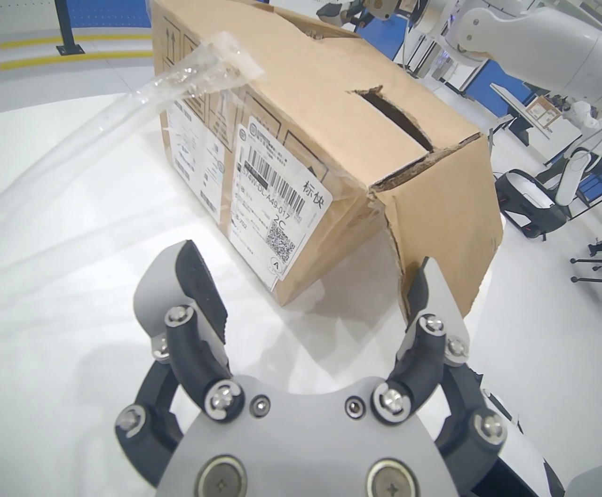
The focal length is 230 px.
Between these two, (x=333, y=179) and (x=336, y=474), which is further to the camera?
(x=333, y=179)

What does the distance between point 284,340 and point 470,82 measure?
6206 mm

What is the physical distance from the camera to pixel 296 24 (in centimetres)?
24.9

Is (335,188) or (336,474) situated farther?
(335,188)

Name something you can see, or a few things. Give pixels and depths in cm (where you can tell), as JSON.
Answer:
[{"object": "cardboard box", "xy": [329, 141], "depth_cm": 11.4}, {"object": "clear plastic strip", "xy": [197, 76]}]

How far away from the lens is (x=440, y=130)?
0.23 metres

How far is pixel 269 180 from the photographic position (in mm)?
147

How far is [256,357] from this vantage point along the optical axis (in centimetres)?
19.7

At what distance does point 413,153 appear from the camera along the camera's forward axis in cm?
13.6

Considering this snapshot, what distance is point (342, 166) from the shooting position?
108 mm

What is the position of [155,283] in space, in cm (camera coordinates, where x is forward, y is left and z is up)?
(8.4, 5.8, -1.3)

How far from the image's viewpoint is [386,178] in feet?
0.38

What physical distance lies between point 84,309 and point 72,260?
0.05m

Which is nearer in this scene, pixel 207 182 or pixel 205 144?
pixel 205 144

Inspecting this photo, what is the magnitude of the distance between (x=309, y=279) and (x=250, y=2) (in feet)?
0.91

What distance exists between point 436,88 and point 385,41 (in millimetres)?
1642

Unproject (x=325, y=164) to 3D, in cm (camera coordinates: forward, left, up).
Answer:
(11.4, -1.0, 4.3)

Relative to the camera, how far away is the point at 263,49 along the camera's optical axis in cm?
14.8
